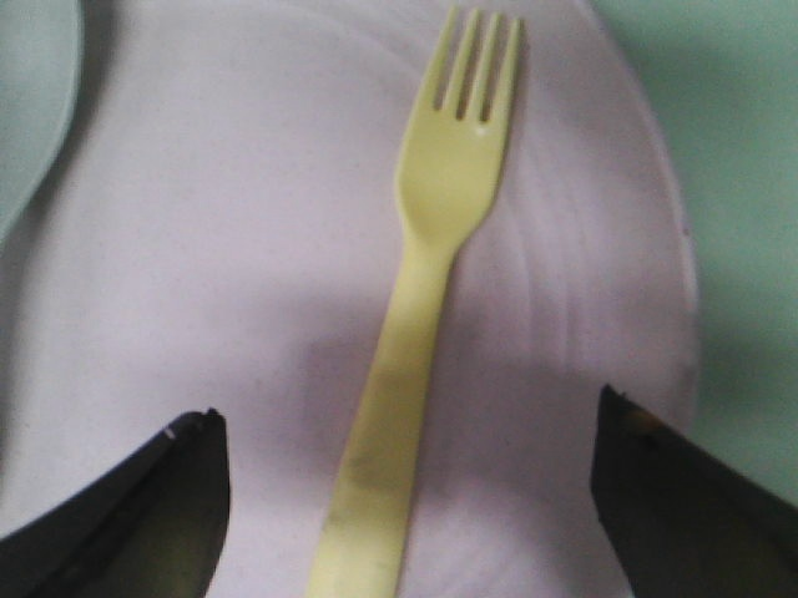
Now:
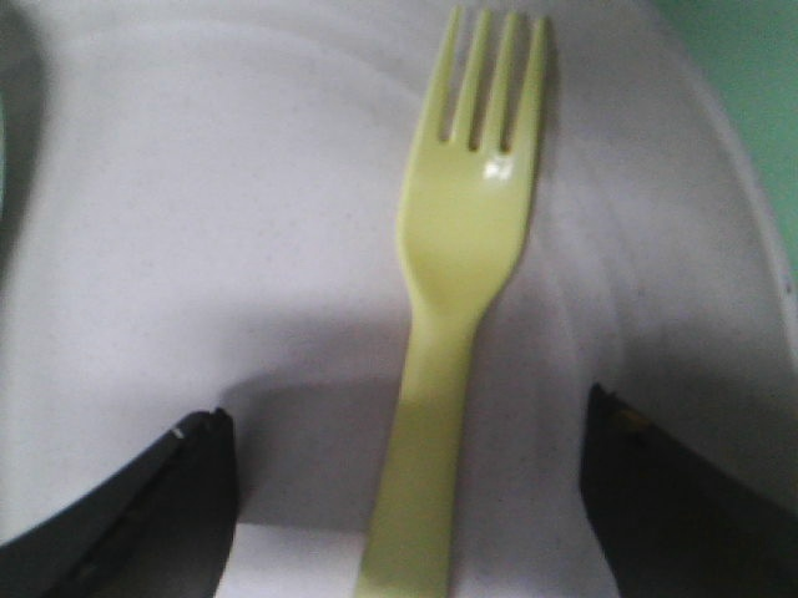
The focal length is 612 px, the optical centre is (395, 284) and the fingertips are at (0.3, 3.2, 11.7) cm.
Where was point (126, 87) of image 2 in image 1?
[184, 43]
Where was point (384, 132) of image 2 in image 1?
[390, 100]
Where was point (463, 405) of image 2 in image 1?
[436, 329]
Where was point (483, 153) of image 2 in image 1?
[467, 121]
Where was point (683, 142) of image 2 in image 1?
[616, 122]
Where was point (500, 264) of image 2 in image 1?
[476, 207]
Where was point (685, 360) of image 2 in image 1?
[612, 295]
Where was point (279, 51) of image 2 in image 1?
[312, 27]
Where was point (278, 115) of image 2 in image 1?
[307, 78]
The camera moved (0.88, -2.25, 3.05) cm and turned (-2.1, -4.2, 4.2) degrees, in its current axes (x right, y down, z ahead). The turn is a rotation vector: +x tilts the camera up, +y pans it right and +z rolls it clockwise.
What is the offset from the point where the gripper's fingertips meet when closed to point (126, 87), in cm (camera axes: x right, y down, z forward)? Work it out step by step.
Match in image 1: (184, 43)
Lens distortion: small
Without the rotation = (184, 43) rotated by (2.1, 4.2, -4.2) degrees = (213, 37)
Parallax in x = 213 − 126 = 87 px
Pixels from centre = 213 − 395 = -182 px
Depth = (focal length × move right − pixels from centre × move ahead) ÷ parallax = (612 × 0.88 − (-182) × 3.05) ÷ 87 = (538.56 − (-555.1)) ÷ 87 = 1093.66 ÷ 87 = 12.6 cm
Right of the camera = (x − centre x) × depth ÷ focal length = (126 − 395) × 12.6 ÷ 612 = -5.5 cm
Down from the camera = (y − centre y) × depth ÷ focal length = (87 − 284) × 12.6 ÷ 612 = -4.1 cm
From the fingertips = (right, down, depth) − fingertips = (-5.5, -4.1, 12.6) − (0.3, 3.2, 11.7) = (-5.8, -7.3, 0.9) cm
Between the fingers? no
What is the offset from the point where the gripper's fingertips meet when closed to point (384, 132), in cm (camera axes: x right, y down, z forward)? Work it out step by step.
Match in image 1: (390, 100)
Lens distortion: small
Without the rotation = (390, 100) rotated by (2.1, 4.2, -4.2) degrees = (421, 74)
Parallax in y = 74 − 132 = -58 px
Pixels from centre = 74 − 284 = -210 px
Depth = (focal length × move down − pixels from centre × move ahead) ÷ parallax = (612 × (-2.25) − (-210) × 3.05) ÷ (-58) = (-1377 − (-640.5)) ÷ (-58) = -736.5 ÷ (-58) = 12.7 cm
Right of the camera = (x − centre x) × depth ÷ focal length = (384 − 395) × 12.7 ÷ 612 = -0.2 cm
Down from the camera = (y − centre y) × depth ÷ focal length = (132 − 284) × 12.7 ÷ 612 = -3.2 cm
From the fingertips = (right, down, depth) − fingertips = (-0.2, -3.2, 12.7) − (0.3, 3.2, 11.7) = (-0.5, -6.4, 1.0) cm
Between the fingers? no
